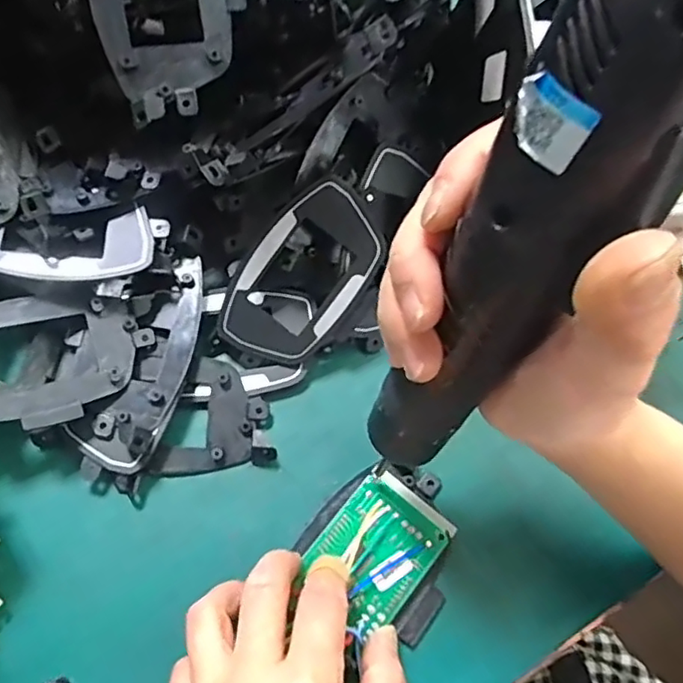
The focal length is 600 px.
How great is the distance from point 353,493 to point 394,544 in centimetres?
3.2

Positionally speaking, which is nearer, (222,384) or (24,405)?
(24,405)

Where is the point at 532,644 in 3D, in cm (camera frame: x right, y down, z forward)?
(8.8, 14.5, 30.0)

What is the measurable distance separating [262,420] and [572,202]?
0.221 metres

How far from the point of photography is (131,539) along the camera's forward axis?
0.984ft

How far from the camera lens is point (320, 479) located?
0.317 metres

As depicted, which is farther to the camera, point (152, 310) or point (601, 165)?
point (152, 310)

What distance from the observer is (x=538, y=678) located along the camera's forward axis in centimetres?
42.7

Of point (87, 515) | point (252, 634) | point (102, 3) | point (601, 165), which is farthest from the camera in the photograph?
point (87, 515)

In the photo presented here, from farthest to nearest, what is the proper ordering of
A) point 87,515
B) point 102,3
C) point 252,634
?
point 87,515, point 102,3, point 252,634

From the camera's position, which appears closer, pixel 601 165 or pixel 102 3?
pixel 601 165

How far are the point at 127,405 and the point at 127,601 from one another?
9.7 cm

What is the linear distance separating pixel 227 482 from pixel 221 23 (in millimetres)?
230

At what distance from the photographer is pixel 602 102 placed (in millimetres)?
124

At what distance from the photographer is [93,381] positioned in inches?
11.88

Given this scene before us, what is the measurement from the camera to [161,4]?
314 millimetres

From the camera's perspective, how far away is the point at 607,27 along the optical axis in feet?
0.385

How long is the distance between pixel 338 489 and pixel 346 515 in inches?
0.60

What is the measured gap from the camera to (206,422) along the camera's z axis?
0.321 meters

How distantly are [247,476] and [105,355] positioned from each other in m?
0.099

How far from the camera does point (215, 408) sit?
321 mm

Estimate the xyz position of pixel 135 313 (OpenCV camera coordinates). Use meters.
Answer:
(-0.115, -0.015, 0.318)

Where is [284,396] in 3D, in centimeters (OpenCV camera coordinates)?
(-3.4, 3.0, 33.1)
